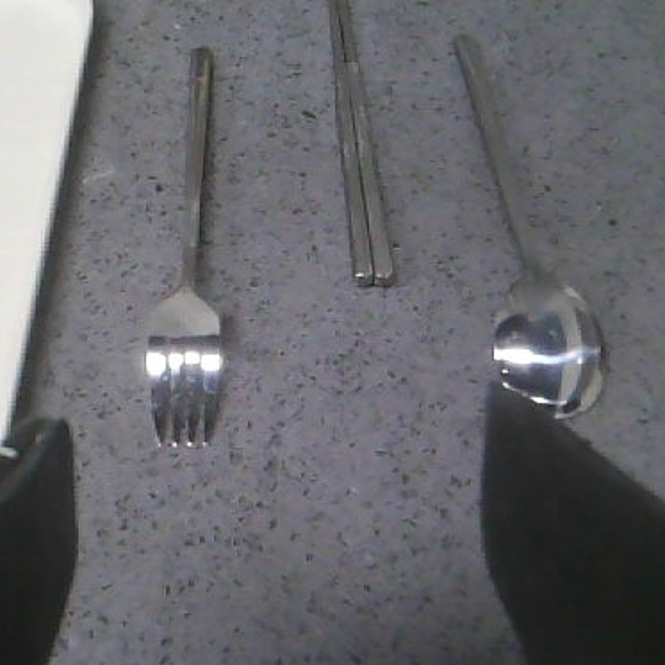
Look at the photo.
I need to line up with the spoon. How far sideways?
The left-right offset of the spoon with respect to the end effector is 9.1 cm to the right.
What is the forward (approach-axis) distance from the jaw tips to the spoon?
Only counting the approach direction, the spoon is forward of the fingertip plane by 17.2 cm.
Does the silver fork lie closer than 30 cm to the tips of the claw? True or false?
True.
